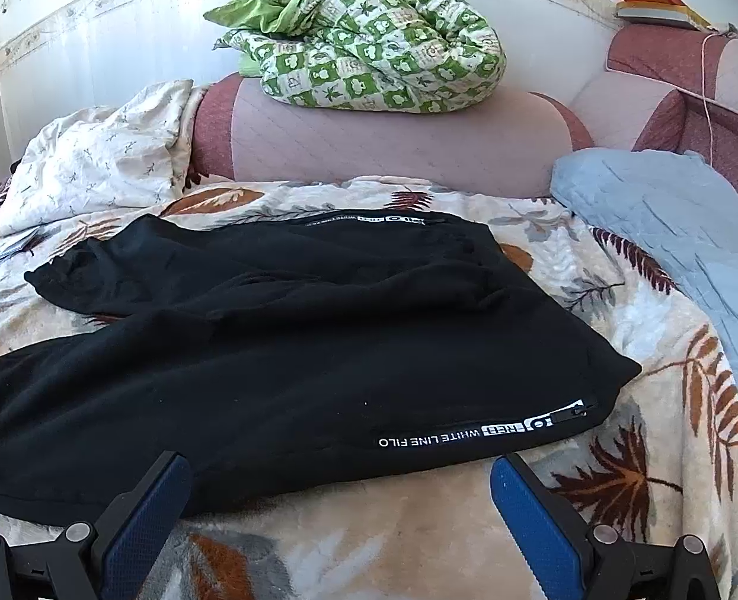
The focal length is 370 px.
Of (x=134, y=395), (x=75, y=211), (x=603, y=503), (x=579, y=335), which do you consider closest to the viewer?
(x=603, y=503)

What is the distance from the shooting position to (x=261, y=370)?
0.199 m

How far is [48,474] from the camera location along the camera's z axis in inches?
4.92

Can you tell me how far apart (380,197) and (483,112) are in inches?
10.32

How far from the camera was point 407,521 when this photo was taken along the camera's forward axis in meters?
0.141

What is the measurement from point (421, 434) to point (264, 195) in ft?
1.440

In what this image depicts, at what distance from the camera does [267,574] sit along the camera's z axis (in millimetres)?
116

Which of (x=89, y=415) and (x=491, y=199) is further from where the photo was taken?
(x=491, y=199)

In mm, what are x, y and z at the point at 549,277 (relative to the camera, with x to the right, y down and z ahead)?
(194, -29, 357)

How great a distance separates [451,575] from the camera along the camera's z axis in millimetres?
121

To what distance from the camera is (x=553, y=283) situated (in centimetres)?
34.9

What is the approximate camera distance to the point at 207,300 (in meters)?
0.221

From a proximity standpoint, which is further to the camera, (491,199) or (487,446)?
(491,199)

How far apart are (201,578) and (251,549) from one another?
0.027 metres

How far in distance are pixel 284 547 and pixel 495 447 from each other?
0.372 ft

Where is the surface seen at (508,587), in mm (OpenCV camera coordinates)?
(66, 123, 115)

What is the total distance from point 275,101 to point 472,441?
1.921ft

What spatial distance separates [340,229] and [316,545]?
0.300 meters

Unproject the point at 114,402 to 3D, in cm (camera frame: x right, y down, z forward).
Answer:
(-15.0, 5.6, 17.0)

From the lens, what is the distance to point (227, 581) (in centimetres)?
11.0

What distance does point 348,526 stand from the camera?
137mm

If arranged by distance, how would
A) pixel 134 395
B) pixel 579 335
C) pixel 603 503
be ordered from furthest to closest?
pixel 579 335 → pixel 134 395 → pixel 603 503
